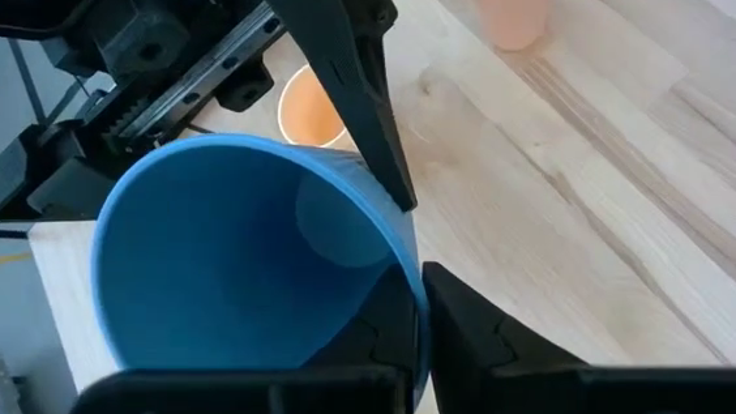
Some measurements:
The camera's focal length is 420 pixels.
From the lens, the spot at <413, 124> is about 17.3 inches away.
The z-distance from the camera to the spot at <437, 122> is 16.9 inches.
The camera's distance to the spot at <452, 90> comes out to 16.8 inches.
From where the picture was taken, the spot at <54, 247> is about 17.3 inches away.
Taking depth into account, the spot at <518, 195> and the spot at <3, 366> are 110.5 inches apart.
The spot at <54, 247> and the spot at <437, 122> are 16.3 inches apart.
